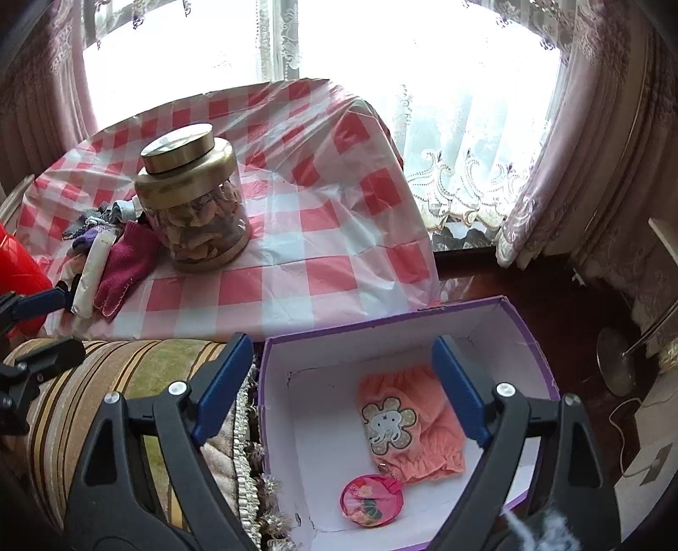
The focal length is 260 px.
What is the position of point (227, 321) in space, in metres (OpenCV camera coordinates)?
(-0.130, 0.065, 0.270)

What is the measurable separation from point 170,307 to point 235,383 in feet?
0.839

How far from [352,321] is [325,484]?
8.23 inches

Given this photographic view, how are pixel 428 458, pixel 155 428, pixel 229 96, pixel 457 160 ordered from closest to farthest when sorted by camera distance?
pixel 155 428 < pixel 428 458 < pixel 229 96 < pixel 457 160

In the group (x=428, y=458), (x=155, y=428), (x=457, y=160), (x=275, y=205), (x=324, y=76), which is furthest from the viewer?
(x=457, y=160)

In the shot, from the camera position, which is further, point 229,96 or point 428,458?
point 229,96

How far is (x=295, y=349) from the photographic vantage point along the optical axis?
273 millimetres

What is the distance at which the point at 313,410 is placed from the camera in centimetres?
29.5

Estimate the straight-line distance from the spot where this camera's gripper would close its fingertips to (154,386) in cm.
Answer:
16.3

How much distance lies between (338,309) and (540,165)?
3.173ft

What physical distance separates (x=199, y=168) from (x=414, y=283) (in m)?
0.288

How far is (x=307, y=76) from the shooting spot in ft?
2.115

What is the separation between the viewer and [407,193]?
1.136ft

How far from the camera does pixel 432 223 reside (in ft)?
3.415

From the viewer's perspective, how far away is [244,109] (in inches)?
21.72

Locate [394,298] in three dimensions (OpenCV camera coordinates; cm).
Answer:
(6.0, 4.0, 29.9)

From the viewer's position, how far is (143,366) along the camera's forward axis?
0.164 metres

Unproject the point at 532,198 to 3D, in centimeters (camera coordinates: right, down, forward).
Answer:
(73.9, -25.4, 80.1)

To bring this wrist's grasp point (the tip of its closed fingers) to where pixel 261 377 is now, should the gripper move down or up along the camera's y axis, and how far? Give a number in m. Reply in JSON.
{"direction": "down", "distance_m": 0.069}

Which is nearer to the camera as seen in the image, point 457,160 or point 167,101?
point 167,101

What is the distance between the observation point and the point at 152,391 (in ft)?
0.473

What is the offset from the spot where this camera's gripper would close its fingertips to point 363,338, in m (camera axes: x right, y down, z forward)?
(0.022, 0.048, 0.158)

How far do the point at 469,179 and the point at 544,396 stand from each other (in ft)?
3.137

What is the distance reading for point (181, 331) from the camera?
0.256 meters

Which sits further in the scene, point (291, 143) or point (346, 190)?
point (291, 143)

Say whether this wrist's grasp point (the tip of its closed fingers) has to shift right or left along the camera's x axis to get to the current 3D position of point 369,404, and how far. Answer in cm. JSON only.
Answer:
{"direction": "right", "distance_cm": 3.3}

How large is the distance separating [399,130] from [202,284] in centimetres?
73.3
